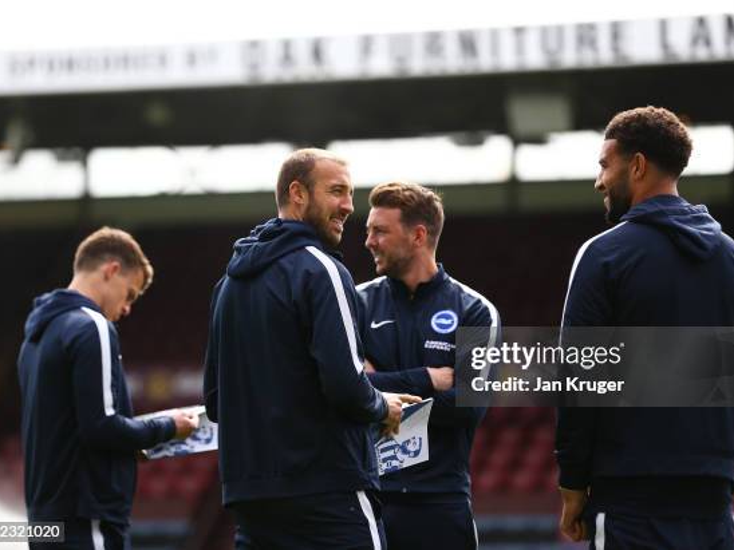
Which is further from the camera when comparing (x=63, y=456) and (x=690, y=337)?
(x=63, y=456)

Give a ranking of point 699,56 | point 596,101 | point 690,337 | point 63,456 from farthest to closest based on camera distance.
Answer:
1. point 596,101
2. point 699,56
3. point 63,456
4. point 690,337

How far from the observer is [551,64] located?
2547 cm

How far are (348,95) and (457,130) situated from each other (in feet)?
12.5

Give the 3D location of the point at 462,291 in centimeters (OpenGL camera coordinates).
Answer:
(39, -7, -1008)

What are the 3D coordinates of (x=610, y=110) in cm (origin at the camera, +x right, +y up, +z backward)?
(307, 208, -3131)

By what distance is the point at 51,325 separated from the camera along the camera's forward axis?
10.2 metres

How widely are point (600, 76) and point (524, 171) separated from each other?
6444mm

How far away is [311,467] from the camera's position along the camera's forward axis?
7.56 meters

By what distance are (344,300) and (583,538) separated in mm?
1035

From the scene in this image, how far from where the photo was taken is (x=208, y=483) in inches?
1130

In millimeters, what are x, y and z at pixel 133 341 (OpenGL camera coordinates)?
(-3287, -942, -34958)

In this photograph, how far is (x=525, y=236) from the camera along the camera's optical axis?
35.8m

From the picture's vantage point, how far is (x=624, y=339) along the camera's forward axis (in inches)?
292

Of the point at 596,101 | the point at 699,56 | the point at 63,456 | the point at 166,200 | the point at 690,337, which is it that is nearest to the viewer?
the point at 690,337

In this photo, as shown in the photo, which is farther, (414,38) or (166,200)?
(166,200)

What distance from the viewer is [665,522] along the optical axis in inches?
282

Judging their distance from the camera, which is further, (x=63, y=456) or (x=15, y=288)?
(x=15, y=288)

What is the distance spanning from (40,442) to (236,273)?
7.24ft

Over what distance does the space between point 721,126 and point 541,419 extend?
5118 mm

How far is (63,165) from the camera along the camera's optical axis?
35276 mm

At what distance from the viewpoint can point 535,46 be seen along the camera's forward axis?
25381 millimetres

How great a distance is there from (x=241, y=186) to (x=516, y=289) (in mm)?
4217
